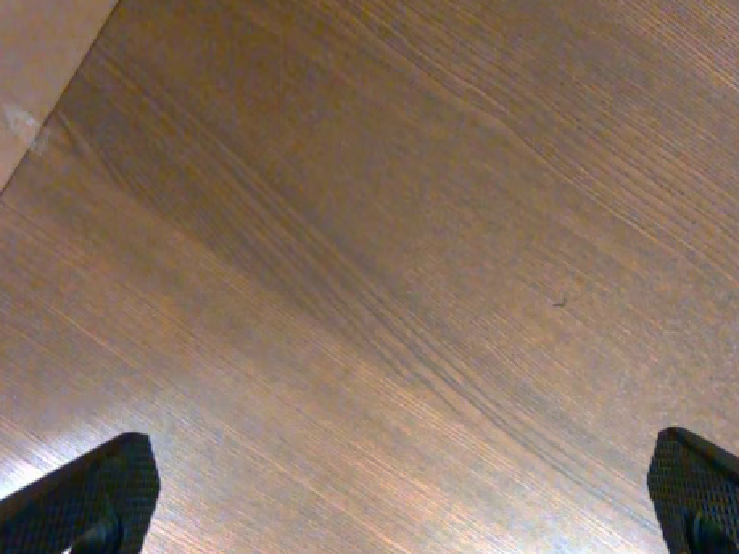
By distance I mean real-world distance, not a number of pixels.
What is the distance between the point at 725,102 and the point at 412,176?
0.685 feet

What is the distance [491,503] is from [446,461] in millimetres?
42

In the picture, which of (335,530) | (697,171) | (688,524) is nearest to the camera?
(688,524)

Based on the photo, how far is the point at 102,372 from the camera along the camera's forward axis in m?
0.372

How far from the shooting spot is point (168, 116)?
1.177 ft

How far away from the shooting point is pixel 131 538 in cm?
9.1

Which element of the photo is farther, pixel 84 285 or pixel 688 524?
pixel 84 285

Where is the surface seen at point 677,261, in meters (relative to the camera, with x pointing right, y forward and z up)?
(0.203, 0.328, 0.010)

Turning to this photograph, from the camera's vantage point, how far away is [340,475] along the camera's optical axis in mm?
358

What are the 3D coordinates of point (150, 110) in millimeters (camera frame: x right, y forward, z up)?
(-146, 360, 112)

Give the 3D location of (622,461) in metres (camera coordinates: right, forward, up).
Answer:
(0.170, 0.338, -0.124)

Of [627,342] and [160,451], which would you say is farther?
[160,451]

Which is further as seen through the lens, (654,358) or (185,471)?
(185,471)

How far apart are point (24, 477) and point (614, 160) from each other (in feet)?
1.503

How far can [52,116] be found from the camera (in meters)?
0.367

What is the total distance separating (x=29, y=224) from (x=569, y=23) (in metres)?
0.386

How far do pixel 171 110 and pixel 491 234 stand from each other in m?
0.229

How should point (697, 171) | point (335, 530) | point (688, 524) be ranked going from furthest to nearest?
point (335, 530)
point (697, 171)
point (688, 524)

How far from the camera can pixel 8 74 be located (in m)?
0.369

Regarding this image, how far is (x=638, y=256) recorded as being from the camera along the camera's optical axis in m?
0.331

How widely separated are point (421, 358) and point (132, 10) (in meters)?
0.302

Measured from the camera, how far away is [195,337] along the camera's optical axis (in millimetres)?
364

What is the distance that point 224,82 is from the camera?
35.4cm
